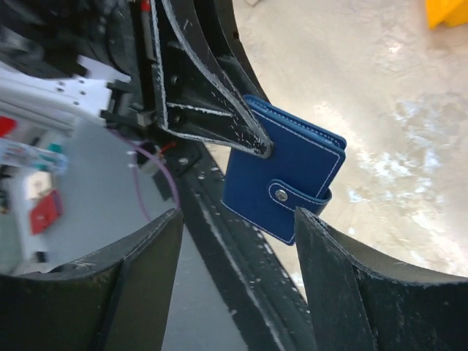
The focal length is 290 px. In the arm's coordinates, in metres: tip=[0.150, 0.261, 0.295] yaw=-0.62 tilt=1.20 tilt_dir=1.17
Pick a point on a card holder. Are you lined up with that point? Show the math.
Card holder: pixel (265, 190)
Spot straight below the gripper: (340, 241)
Gap right in the picture ≈ -0.014 m
Gap up in the picture ≈ 0.028 m
Picture right, in the arm's axes = (cos(yaw), sin(yaw)) = (cos(-0.62), sin(-0.62)) = (0.814, -0.581)
Picture up, in the arm's axes = (-sin(yaw), cos(yaw)) = (0.581, 0.814)
Move = gap right * picture right + gap up * picture up = -0.014 * (0.814, -0.581) + 0.028 * (0.581, 0.814) = (0.005, 0.031) m
New position = tip + move = (0.150, 0.261) + (0.005, 0.031) = (0.155, 0.292) m
Distance to move = sqrt(0.005^2 + 0.031^2) = 0.031 m
Lined up (within 0.02 m)? 0.031 >= 0.02, so no
